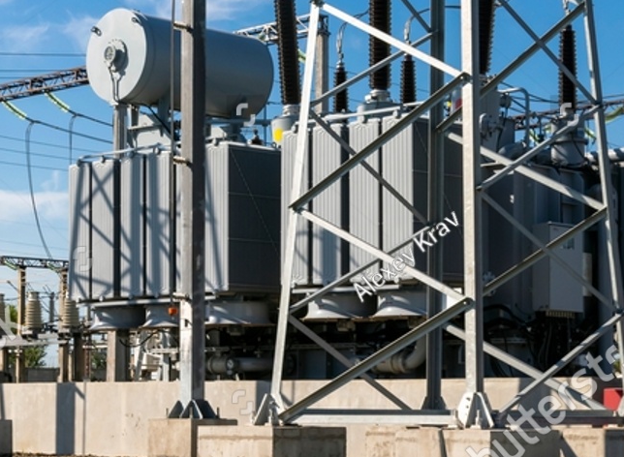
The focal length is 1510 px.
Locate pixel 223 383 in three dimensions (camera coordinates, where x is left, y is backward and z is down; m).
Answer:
(1.34, -22.91, 2.34)

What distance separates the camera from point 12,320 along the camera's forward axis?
69.3 metres

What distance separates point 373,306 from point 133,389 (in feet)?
12.9

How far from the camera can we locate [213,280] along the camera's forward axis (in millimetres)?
23954

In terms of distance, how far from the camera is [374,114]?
22.7 m

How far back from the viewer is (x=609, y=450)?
1565 centimetres

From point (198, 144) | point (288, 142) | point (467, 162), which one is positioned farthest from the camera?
point (288, 142)

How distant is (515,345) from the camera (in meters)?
24.6

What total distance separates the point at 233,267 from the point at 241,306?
80 cm

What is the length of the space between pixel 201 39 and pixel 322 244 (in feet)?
19.6

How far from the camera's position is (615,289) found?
51.7ft

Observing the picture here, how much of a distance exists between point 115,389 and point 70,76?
122ft

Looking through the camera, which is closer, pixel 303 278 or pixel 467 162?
pixel 467 162

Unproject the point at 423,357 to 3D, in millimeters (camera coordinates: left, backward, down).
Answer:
(-1728, -23671, 1999)

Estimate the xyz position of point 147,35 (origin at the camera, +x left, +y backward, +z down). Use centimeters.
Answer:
(275, -2517, -324)

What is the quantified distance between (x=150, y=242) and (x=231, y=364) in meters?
2.56

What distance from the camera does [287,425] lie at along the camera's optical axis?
1635 centimetres

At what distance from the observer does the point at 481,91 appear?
1479 centimetres

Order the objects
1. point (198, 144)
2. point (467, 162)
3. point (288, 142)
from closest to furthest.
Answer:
point (467, 162) → point (198, 144) → point (288, 142)

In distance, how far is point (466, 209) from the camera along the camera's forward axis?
1458 cm

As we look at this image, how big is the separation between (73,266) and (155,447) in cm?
945

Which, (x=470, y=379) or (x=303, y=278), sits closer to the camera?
(x=470, y=379)

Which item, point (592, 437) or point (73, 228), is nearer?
point (592, 437)
